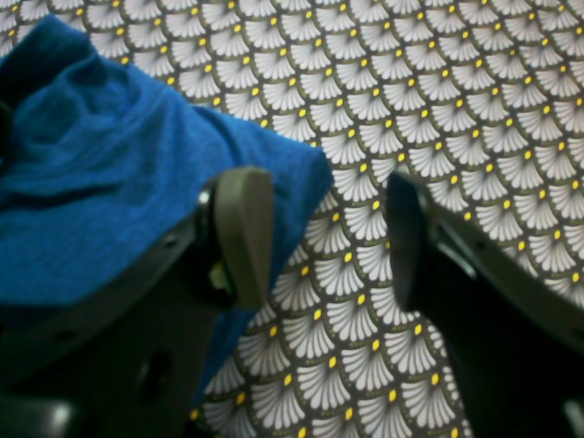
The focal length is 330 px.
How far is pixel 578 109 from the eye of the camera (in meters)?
0.217

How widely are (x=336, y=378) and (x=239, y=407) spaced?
55 millimetres

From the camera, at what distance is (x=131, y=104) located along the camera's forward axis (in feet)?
0.641

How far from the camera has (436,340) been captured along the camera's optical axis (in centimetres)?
18.8

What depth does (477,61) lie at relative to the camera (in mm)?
234

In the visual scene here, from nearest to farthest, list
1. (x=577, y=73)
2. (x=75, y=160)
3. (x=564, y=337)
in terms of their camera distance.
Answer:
1. (x=564, y=337)
2. (x=75, y=160)
3. (x=577, y=73)

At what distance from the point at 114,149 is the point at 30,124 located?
0.045 meters

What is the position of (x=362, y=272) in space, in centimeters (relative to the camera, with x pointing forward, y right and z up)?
(20.0, 4.4, -3.2)

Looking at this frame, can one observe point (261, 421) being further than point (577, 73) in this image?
No

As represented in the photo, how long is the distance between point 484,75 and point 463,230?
0.687 feet

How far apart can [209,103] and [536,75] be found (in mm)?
237

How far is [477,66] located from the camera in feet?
0.765

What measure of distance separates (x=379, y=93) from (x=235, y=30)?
117 mm

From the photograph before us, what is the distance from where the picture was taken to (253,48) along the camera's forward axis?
0.246 m

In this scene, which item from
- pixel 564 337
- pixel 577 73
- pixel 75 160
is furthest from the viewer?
pixel 577 73

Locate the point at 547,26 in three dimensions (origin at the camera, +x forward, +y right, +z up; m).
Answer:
(0.238, 0.198, 0.150)

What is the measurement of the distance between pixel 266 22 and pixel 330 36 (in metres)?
0.049

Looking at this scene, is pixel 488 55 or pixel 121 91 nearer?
pixel 121 91

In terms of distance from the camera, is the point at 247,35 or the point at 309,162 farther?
the point at 247,35

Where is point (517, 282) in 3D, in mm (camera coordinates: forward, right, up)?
(63, 46, -13)

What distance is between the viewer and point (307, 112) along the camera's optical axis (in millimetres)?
230

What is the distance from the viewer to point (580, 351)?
4.6cm

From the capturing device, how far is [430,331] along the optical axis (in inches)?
7.45
